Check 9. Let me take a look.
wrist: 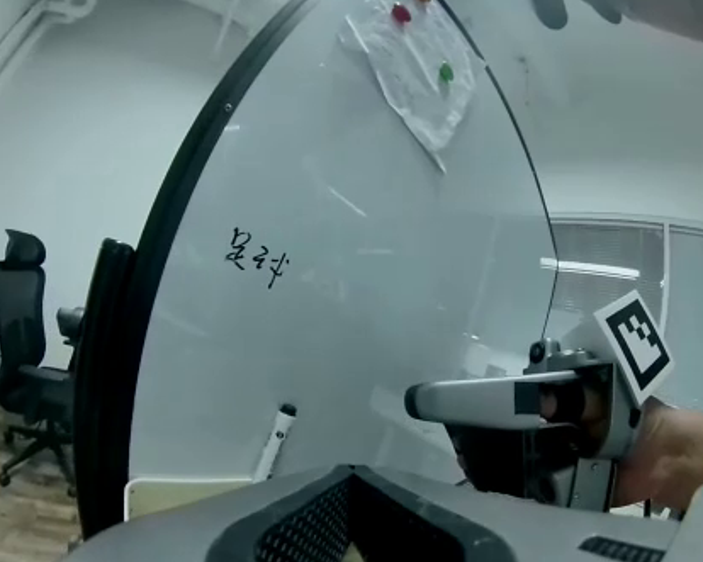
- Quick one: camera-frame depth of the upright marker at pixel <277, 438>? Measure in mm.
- 192 mm
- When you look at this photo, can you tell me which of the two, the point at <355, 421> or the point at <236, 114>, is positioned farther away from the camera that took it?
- the point at <355, 421>
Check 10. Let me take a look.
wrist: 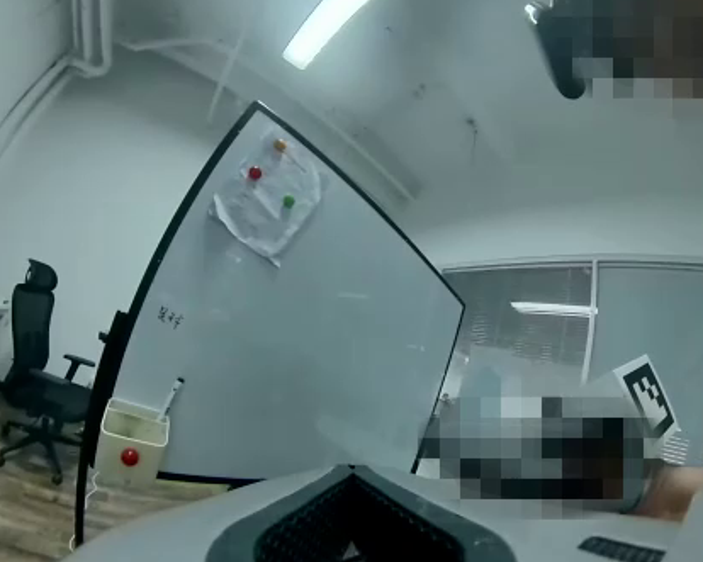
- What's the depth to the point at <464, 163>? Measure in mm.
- 2673 mm
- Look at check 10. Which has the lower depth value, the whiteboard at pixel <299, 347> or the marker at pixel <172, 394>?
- the marker
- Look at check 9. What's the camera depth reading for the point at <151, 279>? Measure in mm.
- 140 mm
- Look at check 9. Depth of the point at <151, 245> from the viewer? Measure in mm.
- 140 mm
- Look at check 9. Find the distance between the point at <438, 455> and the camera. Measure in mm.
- 408 mm
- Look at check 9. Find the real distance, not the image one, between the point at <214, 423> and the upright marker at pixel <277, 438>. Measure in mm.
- 58 mm
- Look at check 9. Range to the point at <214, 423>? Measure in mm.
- 164 mm
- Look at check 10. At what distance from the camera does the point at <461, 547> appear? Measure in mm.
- 36 mm
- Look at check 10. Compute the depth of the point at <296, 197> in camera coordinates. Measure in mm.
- 655 mm
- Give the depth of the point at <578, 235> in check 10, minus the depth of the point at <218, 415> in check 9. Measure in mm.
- 1392 mm
